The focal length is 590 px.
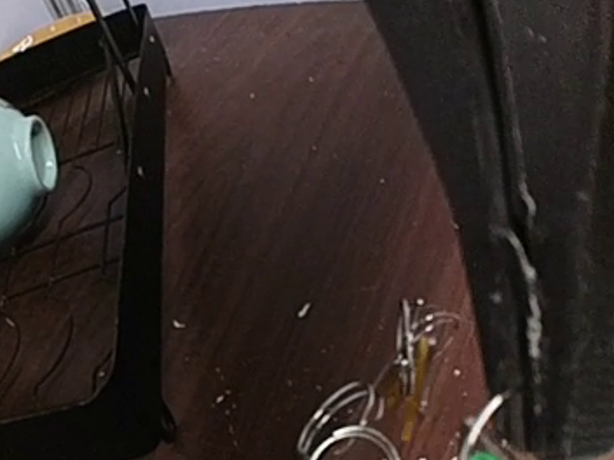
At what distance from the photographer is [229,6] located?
0.666 m

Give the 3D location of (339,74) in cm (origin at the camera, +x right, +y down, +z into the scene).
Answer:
(2.6, -12.3, 45.1)

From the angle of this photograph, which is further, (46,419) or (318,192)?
(318,192)

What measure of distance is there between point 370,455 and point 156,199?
18.9cm

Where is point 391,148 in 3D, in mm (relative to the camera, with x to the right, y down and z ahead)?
(54, -52, 369)

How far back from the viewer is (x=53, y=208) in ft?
1.267

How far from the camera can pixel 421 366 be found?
0.255 meters

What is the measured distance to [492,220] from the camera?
0.065 metres

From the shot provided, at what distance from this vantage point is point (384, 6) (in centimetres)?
7.6

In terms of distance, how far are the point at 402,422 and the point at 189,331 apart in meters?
0.123

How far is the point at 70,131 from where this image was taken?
0.455 metres

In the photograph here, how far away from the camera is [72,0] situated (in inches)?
28.41

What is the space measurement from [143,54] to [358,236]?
0.721ft

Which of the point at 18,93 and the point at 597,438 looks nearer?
the point at 597,438

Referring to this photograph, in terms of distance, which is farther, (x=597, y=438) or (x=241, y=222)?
(x=241, y=222)

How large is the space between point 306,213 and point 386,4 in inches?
10.60

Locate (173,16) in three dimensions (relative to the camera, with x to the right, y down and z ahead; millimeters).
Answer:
(-146, -246, 629)

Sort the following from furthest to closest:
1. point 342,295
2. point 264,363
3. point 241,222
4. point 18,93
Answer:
1. point 18,93
2. point 241,222
3. point 342,295
4. point 264,363

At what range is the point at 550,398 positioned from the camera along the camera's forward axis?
6.3cm

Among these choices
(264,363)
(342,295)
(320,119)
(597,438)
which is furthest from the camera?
(320,119)

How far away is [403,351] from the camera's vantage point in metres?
0.264

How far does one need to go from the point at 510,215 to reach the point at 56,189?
39.5 cm

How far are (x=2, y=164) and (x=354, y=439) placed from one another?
255mm
